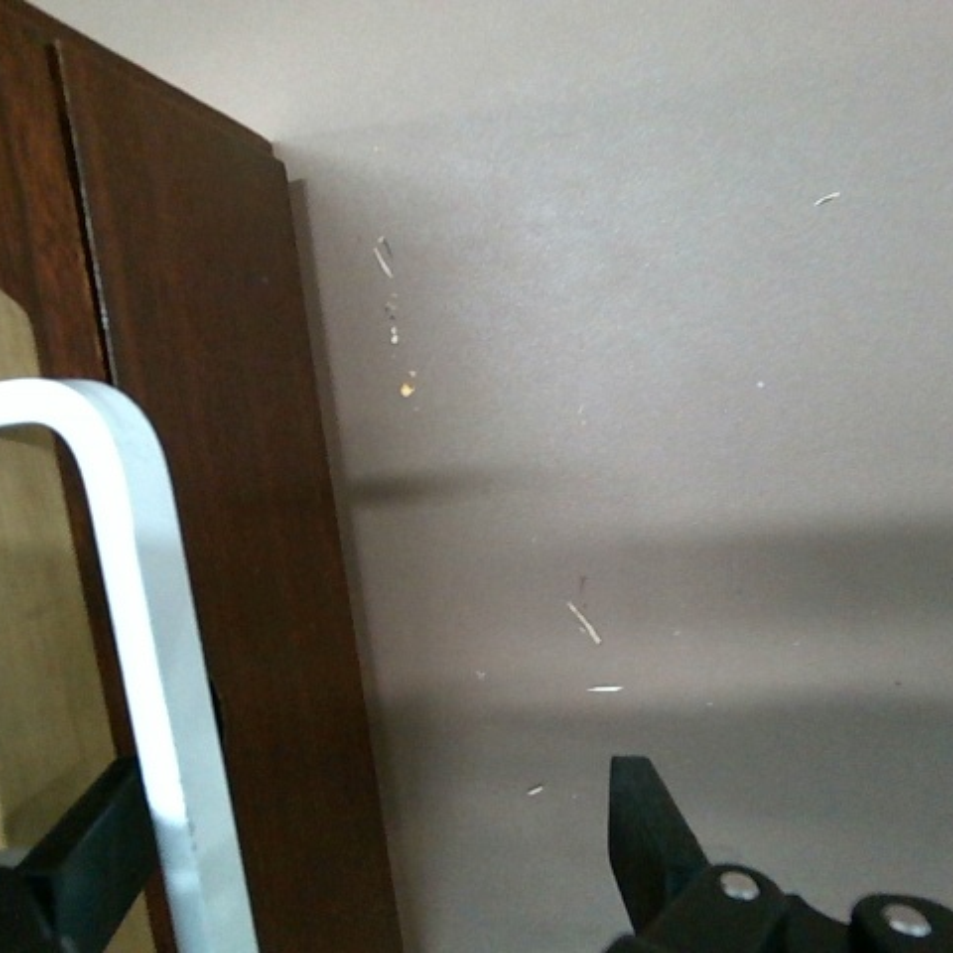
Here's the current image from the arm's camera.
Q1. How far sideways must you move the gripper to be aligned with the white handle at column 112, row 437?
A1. 4.2 centimeters left, more or less.

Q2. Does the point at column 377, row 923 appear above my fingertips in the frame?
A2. No.

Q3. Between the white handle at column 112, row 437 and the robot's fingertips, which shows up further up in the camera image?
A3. In the camera image, the white handle at column 112, row 437 appears further up.

